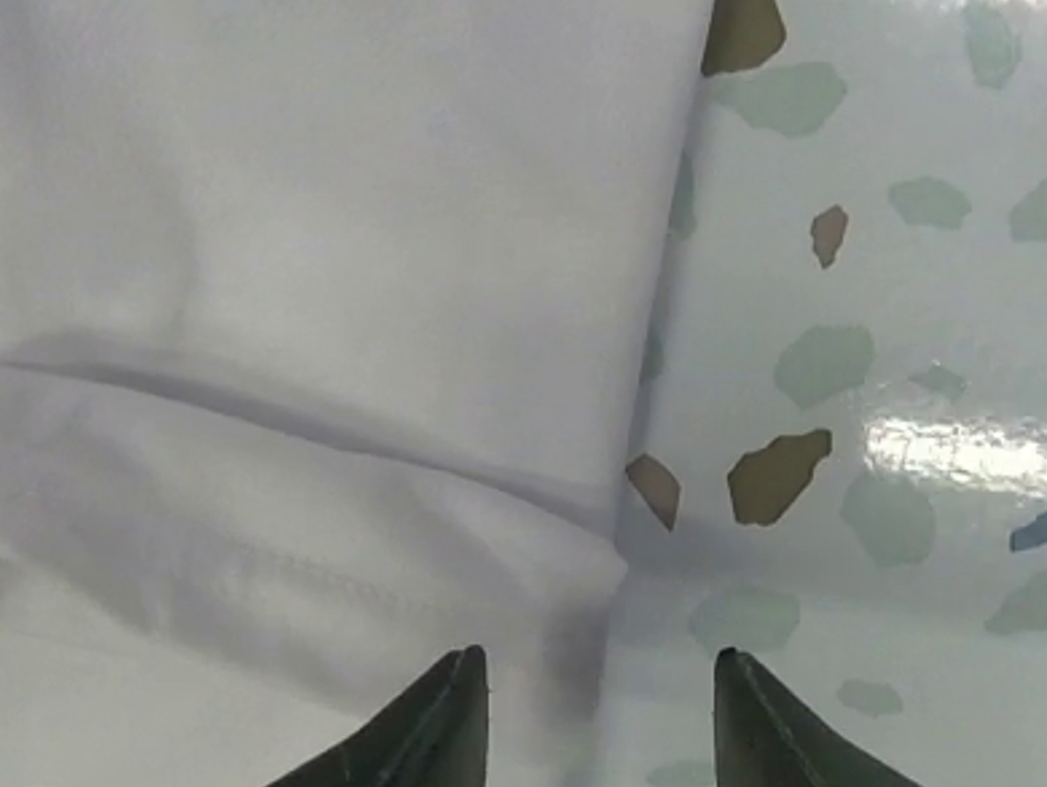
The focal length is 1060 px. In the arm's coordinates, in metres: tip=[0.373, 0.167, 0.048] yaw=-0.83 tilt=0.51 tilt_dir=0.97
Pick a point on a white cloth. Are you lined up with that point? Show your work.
White cloth: at (277, 183)
Spot straight below the gripper: (625, 577)
Gap right in the picture ~ -0.054 m
Gap up in the picture ~ 0.064 m
Picture right, in the arm's axes = (cos(yaw), sin(yaw)) = (cos(-0.83), sin(-0.83)) = (0.675, -0.738)
Picture up, in the arm's axes = (-sin(yaw), cos(yaw)) = (0.738, 0.675)
Move = gap right * picture right + gap up * picture up = -0.054 * (0.675, -0.738) + 0.064 * (0.738, 0.675) = (0.011, 0.083) m
New position = tip + move = (0.373, 0.167) + (0.011, 0.083) = (0.384, 0.250) m
Length of the move = sqrt(0.011**2 + 0.083**2) = 0.084 m
Lined up (within 0.02 m)? 0.084 >= 0.02, so no
